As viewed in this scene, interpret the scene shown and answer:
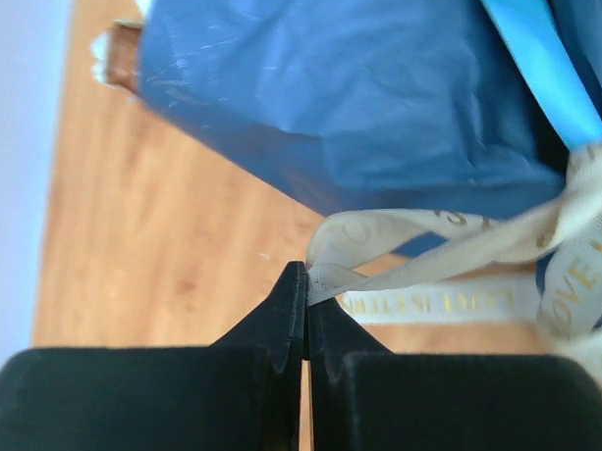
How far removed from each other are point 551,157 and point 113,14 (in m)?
0.38

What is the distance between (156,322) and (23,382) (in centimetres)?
39.9

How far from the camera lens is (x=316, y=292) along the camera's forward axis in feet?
0.39

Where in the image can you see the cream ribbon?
(436, 303)

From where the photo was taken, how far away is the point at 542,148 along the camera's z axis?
180 mm

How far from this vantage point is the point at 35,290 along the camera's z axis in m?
0.55

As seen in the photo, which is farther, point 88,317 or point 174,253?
point 88,317

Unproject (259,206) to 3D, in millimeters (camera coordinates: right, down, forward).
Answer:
(-31, -14, 318)

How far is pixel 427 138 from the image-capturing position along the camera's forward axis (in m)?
0.19

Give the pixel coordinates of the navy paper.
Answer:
(357, 95)

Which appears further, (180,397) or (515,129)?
(515,129)

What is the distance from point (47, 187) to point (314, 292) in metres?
0.48

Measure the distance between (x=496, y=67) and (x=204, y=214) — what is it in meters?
0.24

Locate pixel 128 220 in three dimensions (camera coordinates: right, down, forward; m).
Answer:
(-0.167, -0.005, 0.412)

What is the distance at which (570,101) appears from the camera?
155 mm

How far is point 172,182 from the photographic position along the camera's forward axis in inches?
14.57

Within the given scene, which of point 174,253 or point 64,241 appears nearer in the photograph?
point 174,253

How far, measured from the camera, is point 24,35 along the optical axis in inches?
16.52

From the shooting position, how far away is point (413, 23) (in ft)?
0.62
